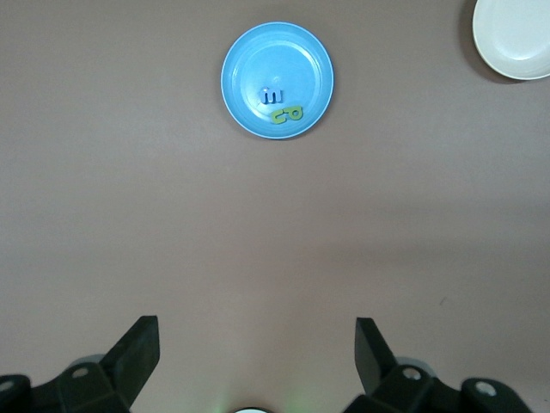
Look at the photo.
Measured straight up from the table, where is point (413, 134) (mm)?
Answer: ~0 mm.
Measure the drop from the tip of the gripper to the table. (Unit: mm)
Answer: ~484 mm.
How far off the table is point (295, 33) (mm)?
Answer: ~18 mm.
